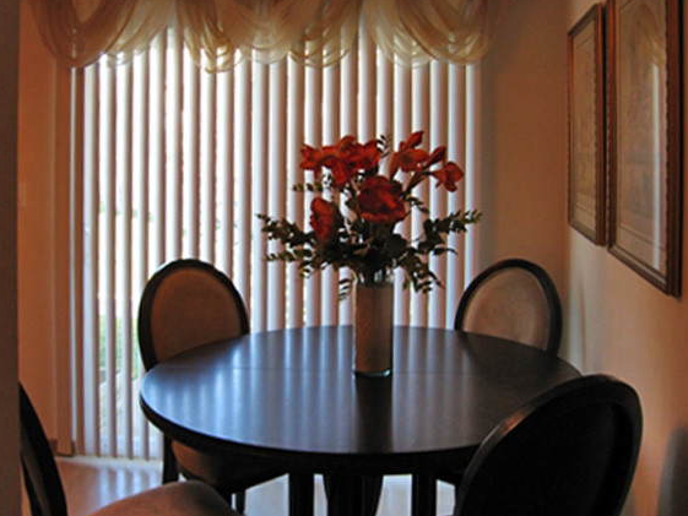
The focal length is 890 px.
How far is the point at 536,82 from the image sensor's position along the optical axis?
3670 mm

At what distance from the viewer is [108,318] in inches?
153

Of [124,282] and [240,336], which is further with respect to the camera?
[124,282]

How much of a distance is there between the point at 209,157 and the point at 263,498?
143 centimetres

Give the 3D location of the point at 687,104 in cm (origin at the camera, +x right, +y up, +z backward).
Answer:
(70, 31, -184)

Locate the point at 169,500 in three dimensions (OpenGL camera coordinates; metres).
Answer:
(-0.44, -0.62, -2.26)

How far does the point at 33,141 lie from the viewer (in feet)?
12.6

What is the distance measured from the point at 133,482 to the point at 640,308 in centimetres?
228

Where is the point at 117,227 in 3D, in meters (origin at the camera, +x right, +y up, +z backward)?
(-0.98, 0.13, -3.87)

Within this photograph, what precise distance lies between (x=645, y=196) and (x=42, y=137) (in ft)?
8.74

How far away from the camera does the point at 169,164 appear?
382 centimetres

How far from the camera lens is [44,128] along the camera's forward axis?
3.83 metres

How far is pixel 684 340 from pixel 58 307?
9.24 ft

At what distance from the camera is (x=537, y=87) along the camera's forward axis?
3.67m

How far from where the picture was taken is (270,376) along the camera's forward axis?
2.45 meters

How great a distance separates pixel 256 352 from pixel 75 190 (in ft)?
5.00

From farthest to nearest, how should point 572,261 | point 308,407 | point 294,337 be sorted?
point 572,261, point 294,337, point 308,407

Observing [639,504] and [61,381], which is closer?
[639,504]

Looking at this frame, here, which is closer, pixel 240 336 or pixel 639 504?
pixel 639 504

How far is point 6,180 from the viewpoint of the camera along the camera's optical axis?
3.36 ft

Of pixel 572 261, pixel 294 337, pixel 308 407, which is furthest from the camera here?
pixel 572 261

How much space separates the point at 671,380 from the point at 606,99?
3.32 feet

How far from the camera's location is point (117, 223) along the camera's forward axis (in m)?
3.87
